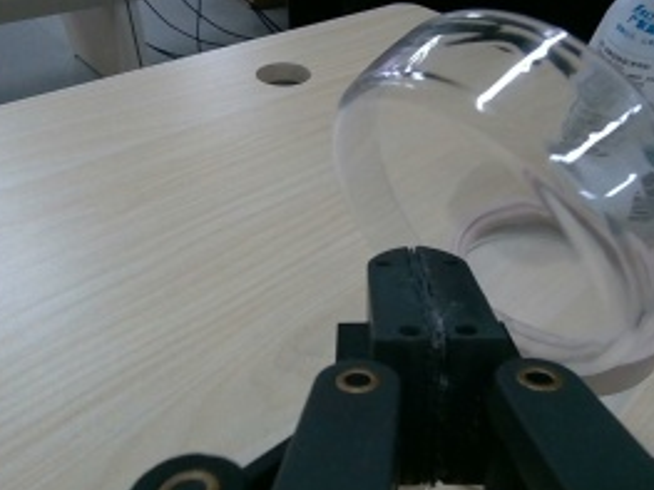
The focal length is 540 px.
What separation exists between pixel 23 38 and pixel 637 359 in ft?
7.138

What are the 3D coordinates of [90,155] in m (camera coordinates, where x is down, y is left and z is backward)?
(-0.061, 0.160, -0.383)

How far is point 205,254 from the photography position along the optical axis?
0.309 meters

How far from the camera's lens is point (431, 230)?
18.3 centimetres

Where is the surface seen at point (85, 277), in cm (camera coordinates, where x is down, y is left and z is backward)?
(1.7, 12.6, -29.5)

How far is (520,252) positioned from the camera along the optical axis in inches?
6.96

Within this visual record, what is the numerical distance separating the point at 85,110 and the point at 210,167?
0.129m

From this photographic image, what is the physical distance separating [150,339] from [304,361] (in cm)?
7.5

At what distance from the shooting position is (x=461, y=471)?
0.083m

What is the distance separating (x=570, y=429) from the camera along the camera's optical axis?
2.40 inches

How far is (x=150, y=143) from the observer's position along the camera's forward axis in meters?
0.396

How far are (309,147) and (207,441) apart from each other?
0.768 ft

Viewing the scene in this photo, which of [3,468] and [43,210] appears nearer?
[3,468]

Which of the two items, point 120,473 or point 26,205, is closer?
point 120,473

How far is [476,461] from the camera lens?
0.082 m

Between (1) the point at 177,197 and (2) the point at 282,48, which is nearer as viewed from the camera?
(1) the point at 177,197

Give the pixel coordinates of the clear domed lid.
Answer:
(520, 192)

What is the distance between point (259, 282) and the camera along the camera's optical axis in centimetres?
29.4
